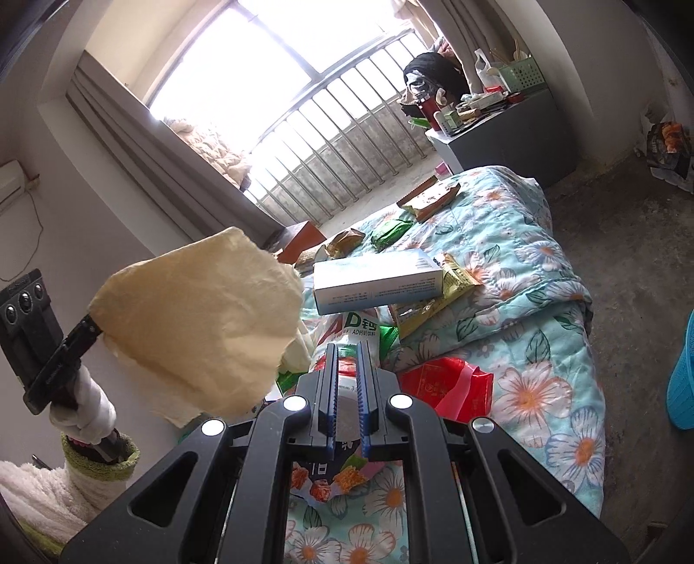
Q: How far into the scene is the surface at column 378, row 244, counting from the camera (meters)? Answer in JSON.
A: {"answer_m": 0.431}
Q: Please tell me whether the surface at column 403, row 246 or the surface at column 486, row 398 is farther from the camera. Answer in JSON.
A: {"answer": "surface at column 403, row 246"}
Q: Say the depth of the surface at column 377, row 103. I need it in meters. Answer in JSON.
A: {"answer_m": 1.811}
Q: The surface at column 285, row 201 further away than the surface at column 344, row 340? Answer in JSON.
A: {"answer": true}
Q: How far away from the viewer does the surface at column 184, row 154 sit (meters)? Answer in JSON.
A: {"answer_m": 1.144}
Q: Can you measure the surface at column 344, row 340 to the surface at column 184, row 154 (meters)? Answer in JSON.
A: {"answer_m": 1.487}
